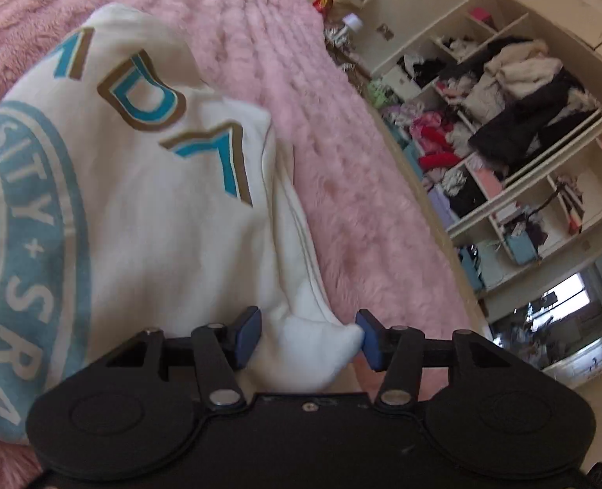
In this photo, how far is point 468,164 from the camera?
1.693 metres

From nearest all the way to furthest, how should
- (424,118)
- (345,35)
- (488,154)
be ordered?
(345,35), (488,154), (424,118)

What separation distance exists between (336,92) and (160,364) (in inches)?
24.97

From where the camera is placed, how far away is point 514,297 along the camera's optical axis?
2.122 meters

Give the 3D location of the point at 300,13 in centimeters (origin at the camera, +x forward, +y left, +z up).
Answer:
(101.9, 1.3, 104.5)

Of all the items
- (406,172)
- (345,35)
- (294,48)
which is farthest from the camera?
(345,35)

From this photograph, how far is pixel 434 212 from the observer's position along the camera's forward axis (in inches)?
36.34

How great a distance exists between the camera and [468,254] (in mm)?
1862

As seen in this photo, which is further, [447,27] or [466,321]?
[447,27]

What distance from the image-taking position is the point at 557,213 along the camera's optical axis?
1.475m

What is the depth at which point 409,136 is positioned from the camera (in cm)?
199.0

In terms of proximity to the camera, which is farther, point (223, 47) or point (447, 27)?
point (447, 27)

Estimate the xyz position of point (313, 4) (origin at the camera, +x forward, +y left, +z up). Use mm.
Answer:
(1298, -61, 1424)

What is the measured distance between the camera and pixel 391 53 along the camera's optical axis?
82.25 inches

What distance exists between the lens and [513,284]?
201.1cm

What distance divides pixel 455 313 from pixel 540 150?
1726 mm

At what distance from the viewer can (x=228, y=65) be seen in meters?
0.325

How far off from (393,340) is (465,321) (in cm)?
33.4

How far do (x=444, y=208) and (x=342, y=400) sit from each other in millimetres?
1940

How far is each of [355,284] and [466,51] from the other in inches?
103.85

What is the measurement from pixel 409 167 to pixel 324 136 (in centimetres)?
76.7

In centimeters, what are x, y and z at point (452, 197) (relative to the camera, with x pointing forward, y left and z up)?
(174.0, -100.8, 31.4)

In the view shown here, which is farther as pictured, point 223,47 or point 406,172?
point 406,172
